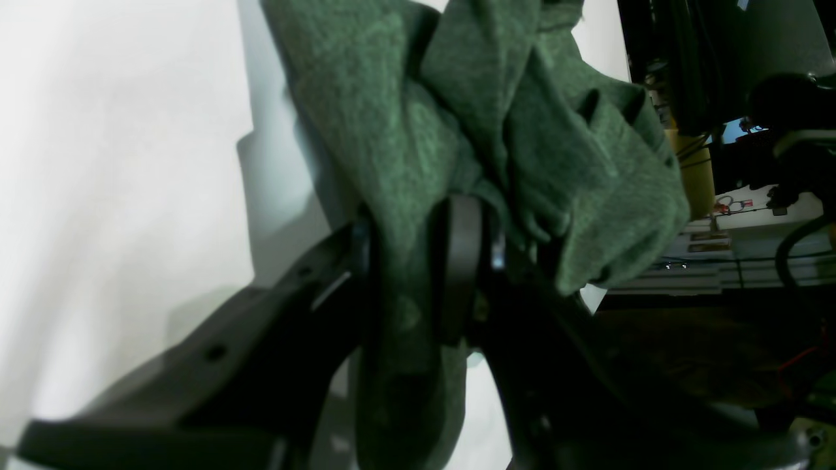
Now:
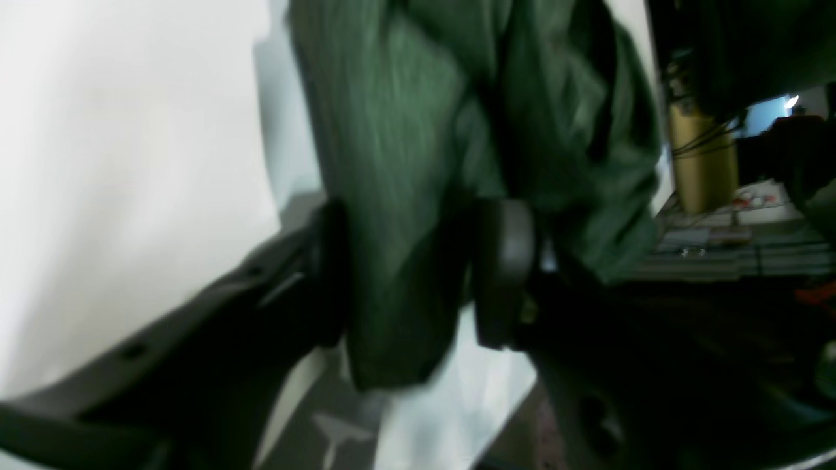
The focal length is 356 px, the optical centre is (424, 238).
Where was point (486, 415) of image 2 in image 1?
out of view
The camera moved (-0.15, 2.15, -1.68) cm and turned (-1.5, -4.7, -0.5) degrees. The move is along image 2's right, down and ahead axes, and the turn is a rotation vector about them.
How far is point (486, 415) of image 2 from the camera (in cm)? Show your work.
Match in image 1: out of view, so can't triangulate
Estimated depth: about 16.6 cm
